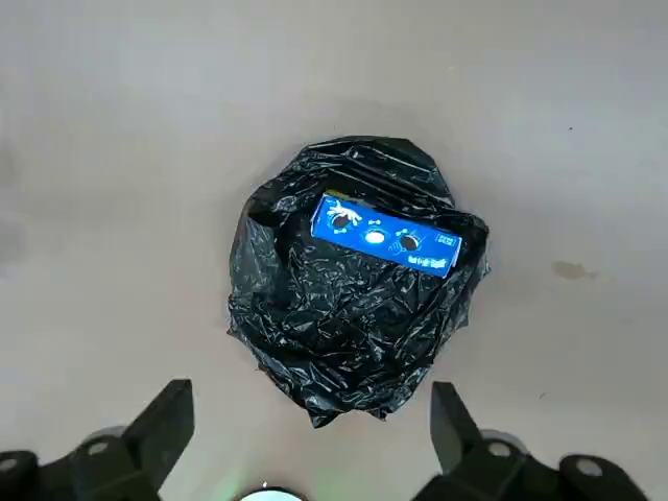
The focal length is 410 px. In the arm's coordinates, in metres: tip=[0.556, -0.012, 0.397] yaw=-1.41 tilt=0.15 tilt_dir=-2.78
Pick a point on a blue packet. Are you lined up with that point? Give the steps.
Blue packet: at (341, 221)
Spot straight below the gripper: (325, 223)
Error right in the picture ≈ 0.019 m
Error up in the picture ≈ 0.002 m
Picture right, in the arm's axes = (cos(yaw), sin(yaw)) = (cos(-1.41), sin(-1.41)) = (0.160, -0.987)
Picture up, in the arm's axes = (-sin(yaw), cos(yaw)) = (0.987, 0.160)
Move = error right × picture right + error up × picture up = 0.019 × (0.160, -0.987) + 0.002 × (0.987, 0.160) = (0.005, -0.018) m
Target = tip + move = (0.556, -0.012) + (0.005, -0.018) = (0.561, -0.030) m
Distance to move = √(0.005² + (-0.018)²) = 0.019 m
Lined up (within 0.02 m)? 0.019 < 0.02, so yes
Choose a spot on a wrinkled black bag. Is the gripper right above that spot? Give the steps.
Wrinkled black bag: at (347, 328)
Spot straight below the gripper: (325, 223)
Error right in the picture ≈ 0.028 m
Error up in the picture ≈ -0.164 m
Picture right, in the arm's axes = (cos(yaw), sin(yaw)) = (cos(-1.41), sin(-1.41)) = (0.160, -0.987)
Picture up, in the arm's axes = (-sin(yaw), cos(yaw)) = (0.987, 0.160)
Move = error right × picture right + error up × picture up = 0.028 × (0.160, -0.987) + (-0.164) × (0.987, 0.160) = (-0.157, -0.054) m
Target = tip + move = (0.556, -0.012) + (-0.157, -0.054) = (0.399, -0.066) m
Distance to move = √((-0.157)² + (-0.054)²) = 0.166 m
Lined up (within 0.02 m)? 0.166 ≥ 0.02, so no
